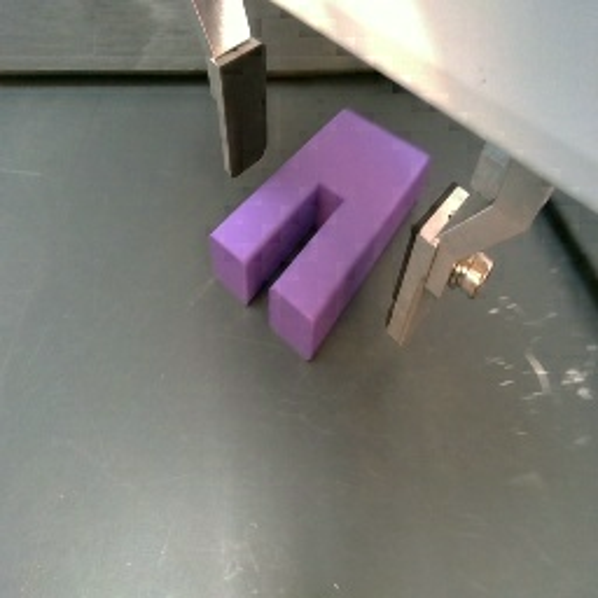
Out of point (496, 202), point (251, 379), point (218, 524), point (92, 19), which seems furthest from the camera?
point (92, 19)

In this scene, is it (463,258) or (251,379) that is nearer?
(463,258)

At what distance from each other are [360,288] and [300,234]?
0.034 m

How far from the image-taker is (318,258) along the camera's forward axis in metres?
0.144

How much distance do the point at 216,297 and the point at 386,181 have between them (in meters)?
0.087

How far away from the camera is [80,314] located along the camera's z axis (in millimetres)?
150

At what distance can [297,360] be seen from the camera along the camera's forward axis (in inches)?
5.68

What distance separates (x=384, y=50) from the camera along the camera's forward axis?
7.5 cm

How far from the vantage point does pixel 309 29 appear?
0.781 feet

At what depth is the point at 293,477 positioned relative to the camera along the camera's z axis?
0.401 ft

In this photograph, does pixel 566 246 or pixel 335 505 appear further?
pixel 566 246

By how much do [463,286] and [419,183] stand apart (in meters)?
0.087

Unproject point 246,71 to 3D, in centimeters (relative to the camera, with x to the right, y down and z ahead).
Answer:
(-1.8, -6.7, 14.1)

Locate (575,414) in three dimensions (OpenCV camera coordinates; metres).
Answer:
(0.108, 0.032, 0.138)

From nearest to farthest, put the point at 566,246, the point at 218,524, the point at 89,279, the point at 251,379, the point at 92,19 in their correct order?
1. the point at 218,524
2. the point at 251,379
3. the point at 89,279
4. the point at 566,246
5. the point at 92,19

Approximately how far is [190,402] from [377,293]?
86mm

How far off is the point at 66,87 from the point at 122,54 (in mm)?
41

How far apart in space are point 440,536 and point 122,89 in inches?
10.04

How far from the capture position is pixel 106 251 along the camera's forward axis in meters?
0.168

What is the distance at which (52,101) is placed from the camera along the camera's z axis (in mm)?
226

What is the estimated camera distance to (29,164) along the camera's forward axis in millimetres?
196

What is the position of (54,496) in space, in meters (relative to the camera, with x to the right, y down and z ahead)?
(-0.076, 0.047, 0.116)

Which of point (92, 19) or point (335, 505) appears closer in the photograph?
point (335, 505)
